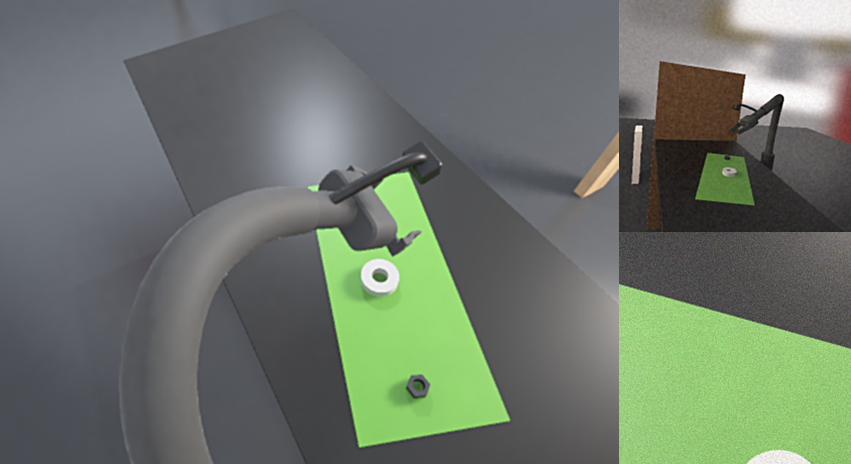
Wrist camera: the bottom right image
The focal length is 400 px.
1. Of the spot at pixel [746, 273] and the spot at pixel [705, 445], which lies nearer to the camera?
the spot at pixel [705, 445]
2. Of the spot at pixel [775, 259] and the spot at pixel [771, 449], which lies nearer to the camera?
the spot at pixel [771, 449]
3. Tell me the distance from the camera to the spot at pixel [623, 311]. (Unit: cm)
39.9 cm
4. How far does the spot at pixel [775, 259] sit from the spot at pixel [732, 328]? (Unit: cm)
8.0 cm
5. What distance separates the spot at pixel [833, 329] from the camera? (Unit: cm)
34.9 cm
6. Length of the straight line joining the spot at pixel [746, 273] and the spot at pixel [833, 329]? (Unit: cm)
10.1 cm
7. What's the camera's distance to the spot at pixel [732, 328]? (Unit: cm)
36.8 cm
